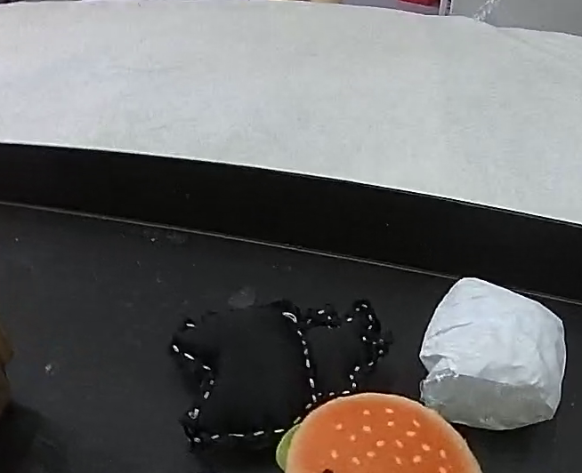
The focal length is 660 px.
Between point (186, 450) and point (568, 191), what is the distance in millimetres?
233

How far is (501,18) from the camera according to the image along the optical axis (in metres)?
1.366

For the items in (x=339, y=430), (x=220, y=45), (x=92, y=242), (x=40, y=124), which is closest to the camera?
(x=339, y=430)

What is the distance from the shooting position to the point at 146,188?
0.282 m

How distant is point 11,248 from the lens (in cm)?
28.6

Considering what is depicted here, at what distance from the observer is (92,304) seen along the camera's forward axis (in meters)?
0.251

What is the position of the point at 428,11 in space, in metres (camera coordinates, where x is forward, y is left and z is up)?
(1.906, -0.394, 0.692)

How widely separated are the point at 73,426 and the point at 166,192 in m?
0.111

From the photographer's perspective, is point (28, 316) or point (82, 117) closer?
point (28, 316)

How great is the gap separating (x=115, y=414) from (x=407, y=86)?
0.300 m

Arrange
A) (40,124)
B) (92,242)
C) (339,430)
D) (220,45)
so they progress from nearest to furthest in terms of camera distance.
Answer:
(339,430)
(92,242)
(40,124)
(220,45)

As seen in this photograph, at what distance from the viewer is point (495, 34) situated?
1.661 feet

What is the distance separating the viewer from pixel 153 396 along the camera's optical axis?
212mm

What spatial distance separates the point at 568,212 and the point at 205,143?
19.9 centimetres

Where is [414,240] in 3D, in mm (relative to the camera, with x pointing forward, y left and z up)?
(246, -46, -1)

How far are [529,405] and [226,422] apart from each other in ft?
0.288

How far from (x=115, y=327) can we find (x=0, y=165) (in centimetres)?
12.6

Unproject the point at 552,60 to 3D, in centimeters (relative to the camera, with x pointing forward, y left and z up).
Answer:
(46.2, -19.1, 13.8)

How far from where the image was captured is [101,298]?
0.254 meters

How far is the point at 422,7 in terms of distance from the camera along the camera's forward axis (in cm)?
193.8

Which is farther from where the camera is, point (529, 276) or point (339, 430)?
point (529, 276)

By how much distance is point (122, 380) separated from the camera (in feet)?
0.717
